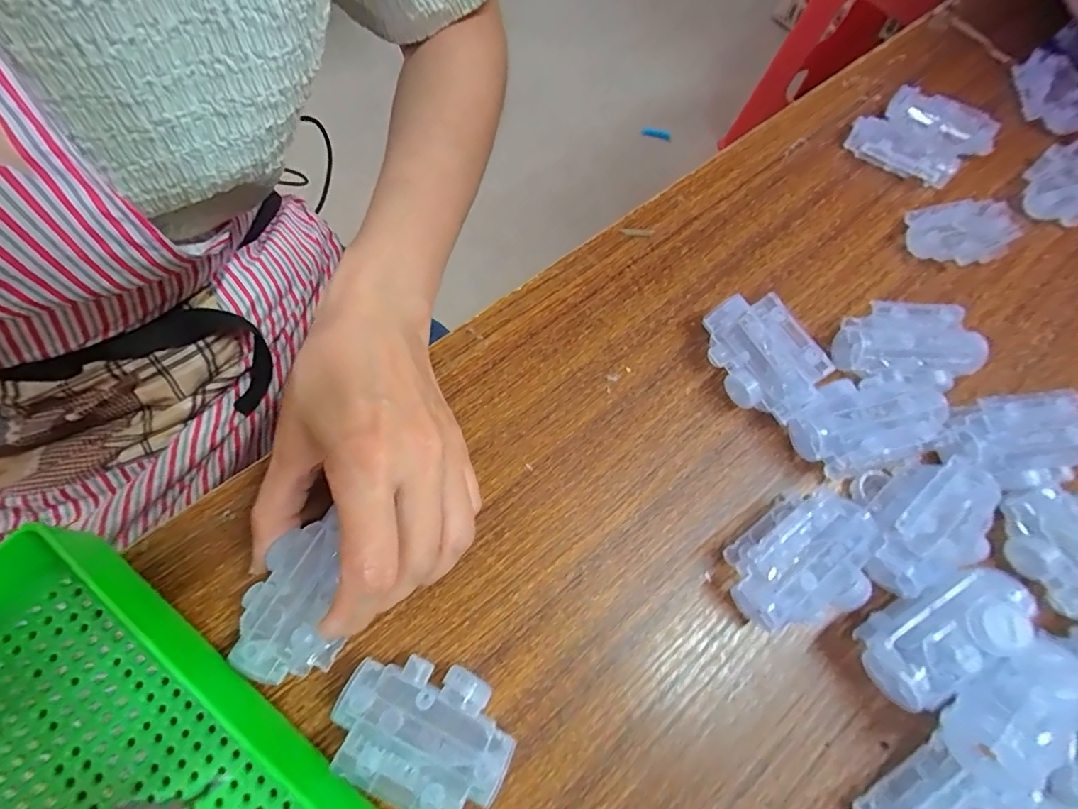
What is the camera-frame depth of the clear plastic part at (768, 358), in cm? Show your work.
Edges: (718, 305), (802, 406)
Physical size parallel to the image plane ≈ 6.9 cm
Size in pixels = √((802 - 718)² + (406 - 305)²) = 131 px
Focal length ≈ 480 px
Distance = focal length × physical size / size in pixels = 480 × 6.9 / 131 = 25.3 cm
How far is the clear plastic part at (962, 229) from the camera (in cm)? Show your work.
Edges: (904, 241), (1020, 226)
Physical size parallel to the image plane ≈ 7.5 cm
Size in pixels = √((1020 - 904)² + (241 - 226)²) = 117 px
Distance = focal length × physical size / size in pixels = 480 × 7.5 / 117 = 30.8 cm
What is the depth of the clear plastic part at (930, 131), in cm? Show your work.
Edges: (843, 146), (999, 125)
Physical size parallel to the image plane ≈ 10.8 cm
Size in pixels = √((999 - 843)² + (146 - 125)²) = 157 px
Distance = focal length × physical size / size in pixels = 480 × 10.8 / 157 = 33.0 cm
